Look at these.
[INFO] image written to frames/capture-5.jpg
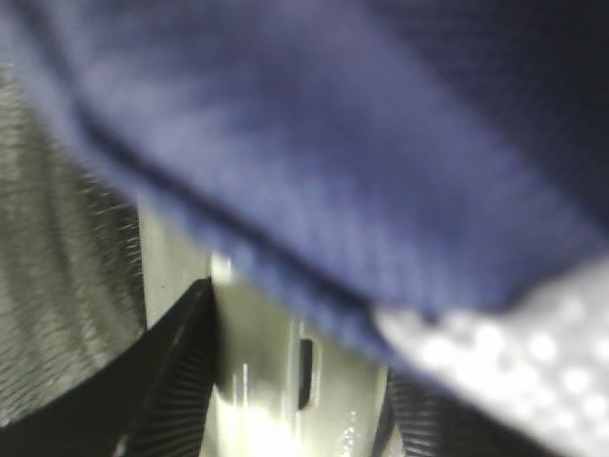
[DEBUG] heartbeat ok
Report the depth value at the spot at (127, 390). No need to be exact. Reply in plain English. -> As far as I can tell, the spot at (127, 390) is 72 millimeters from the camera.
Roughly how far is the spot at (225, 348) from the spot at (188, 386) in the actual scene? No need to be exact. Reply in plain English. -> The 3D distance between the spot at (225, 348) and the spot at (188, 386) comes to 16 millimeters.
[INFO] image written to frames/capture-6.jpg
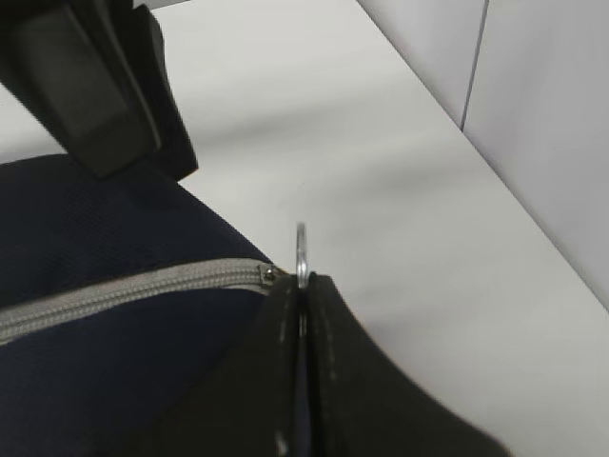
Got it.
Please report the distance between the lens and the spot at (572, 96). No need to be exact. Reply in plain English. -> The camera depth at the spot at (572, 96) is 307 millimeters.
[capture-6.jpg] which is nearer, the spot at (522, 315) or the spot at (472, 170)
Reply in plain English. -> Of the spot at (522, 315) and the spot at (472, 170), the shallower in depth is the spot at (522, 315).
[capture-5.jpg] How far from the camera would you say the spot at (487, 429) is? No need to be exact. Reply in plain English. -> The z-distance from the camera to the spot at (487, 429) is 61 millimeters.
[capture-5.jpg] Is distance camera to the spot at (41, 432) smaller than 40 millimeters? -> Nope
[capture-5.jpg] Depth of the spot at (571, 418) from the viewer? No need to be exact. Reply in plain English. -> The spot at (571, 418) sits 63 millimeters from the camera.
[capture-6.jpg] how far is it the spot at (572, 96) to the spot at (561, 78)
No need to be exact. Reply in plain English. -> As the crow flies, the spot at (572, 96) to the spot at (561, 78) is 15 millimeters.
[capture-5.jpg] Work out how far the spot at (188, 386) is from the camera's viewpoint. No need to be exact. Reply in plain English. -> Along the camera's viewing axis, the spot at (188, 386) is 92 millimeters out.
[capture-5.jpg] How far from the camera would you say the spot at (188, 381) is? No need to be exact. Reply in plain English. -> From the lens, the spot at (188, 381) is about 92 millimeters away.
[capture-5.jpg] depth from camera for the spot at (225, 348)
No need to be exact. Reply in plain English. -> The camera is separated from the spot at (225, 348) by 107 millimeters.
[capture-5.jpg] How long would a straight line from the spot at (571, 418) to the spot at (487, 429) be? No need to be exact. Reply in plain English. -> The distance from the spot at (571, 418) to the spot at (487, 429) is 12 millimeters.
